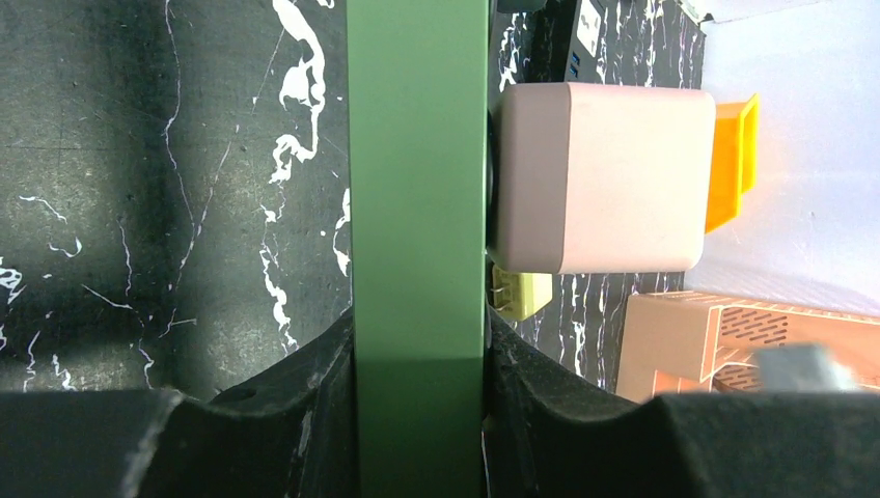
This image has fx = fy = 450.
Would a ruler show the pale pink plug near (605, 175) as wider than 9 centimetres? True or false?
false
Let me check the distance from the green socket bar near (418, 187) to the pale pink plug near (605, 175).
1.6 inches
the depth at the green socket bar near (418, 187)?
3.5 inches
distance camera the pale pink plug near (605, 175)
3.8 inches
